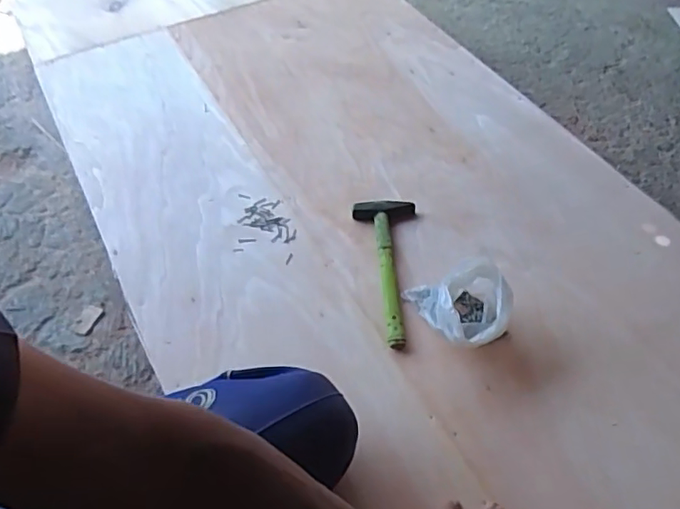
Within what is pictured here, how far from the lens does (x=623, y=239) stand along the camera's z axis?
77.4cm

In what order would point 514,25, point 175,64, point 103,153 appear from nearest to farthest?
point 103,153 → point 175,64 → point 514,25

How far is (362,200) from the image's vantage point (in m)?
0.848

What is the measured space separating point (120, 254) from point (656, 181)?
915 millimetres

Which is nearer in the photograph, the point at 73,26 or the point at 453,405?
the point at 453,405

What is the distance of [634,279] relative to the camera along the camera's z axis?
2.421 ft

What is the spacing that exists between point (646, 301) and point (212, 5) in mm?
1029

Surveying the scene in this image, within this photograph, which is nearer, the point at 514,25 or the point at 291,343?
the point at 291,343

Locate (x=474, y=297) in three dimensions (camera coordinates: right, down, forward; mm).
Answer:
(178, 57, 717)

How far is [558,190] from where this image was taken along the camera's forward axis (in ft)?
2.733

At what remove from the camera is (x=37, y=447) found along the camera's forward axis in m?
0.267

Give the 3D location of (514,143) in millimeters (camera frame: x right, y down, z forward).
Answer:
(294, -186, 912)

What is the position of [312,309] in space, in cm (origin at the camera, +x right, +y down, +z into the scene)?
(-3.4, 7.3, 73.8)

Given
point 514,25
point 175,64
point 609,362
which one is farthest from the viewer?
point 514,25

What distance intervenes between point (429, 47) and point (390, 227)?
1.551ft

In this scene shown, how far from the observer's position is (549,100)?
3.774ft

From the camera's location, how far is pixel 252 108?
1.026 m

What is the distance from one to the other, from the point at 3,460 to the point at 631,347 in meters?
0.659

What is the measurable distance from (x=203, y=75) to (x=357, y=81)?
28.9 centimetres

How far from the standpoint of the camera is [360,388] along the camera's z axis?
26.08 inches

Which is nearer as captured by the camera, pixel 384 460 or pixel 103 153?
pixel 384 460

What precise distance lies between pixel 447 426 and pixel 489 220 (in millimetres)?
328

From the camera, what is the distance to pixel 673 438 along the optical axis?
595mm
